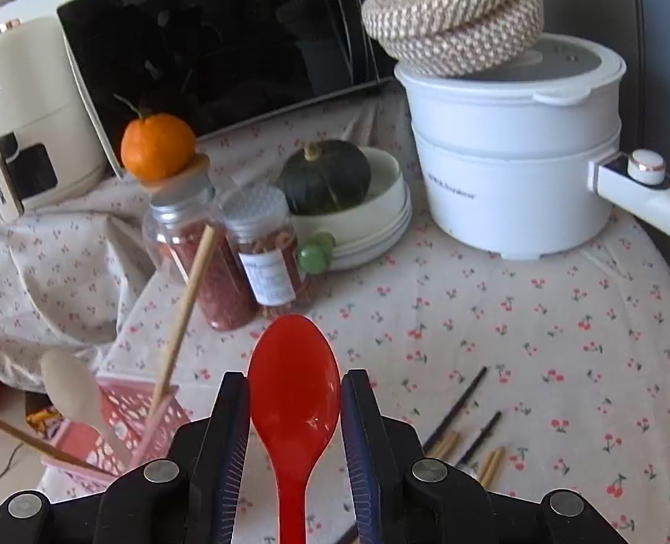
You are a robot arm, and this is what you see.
I want to know how far the point at column 52, row 127 is from the camera. In centimeters, please. Tell me briefly. The point at column 52, row 127 sits about 54.4 cm away.
Is the point at column 416, row 7 further away from the camera than the point at column 234, row 102? No
For the point at column 279, row 185 and the point at column 62, row 479, which is farther from the camera? Tell me briefly. The point at column 279, row 185 sits farther back.
